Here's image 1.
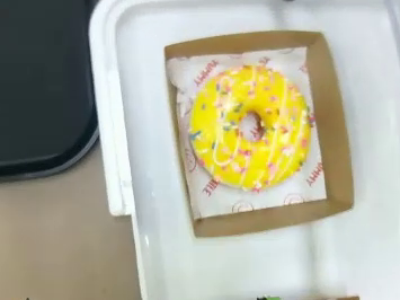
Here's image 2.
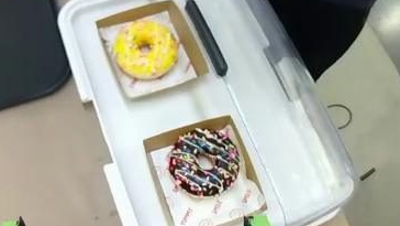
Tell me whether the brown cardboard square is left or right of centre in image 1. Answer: right
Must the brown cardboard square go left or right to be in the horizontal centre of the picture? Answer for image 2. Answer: right
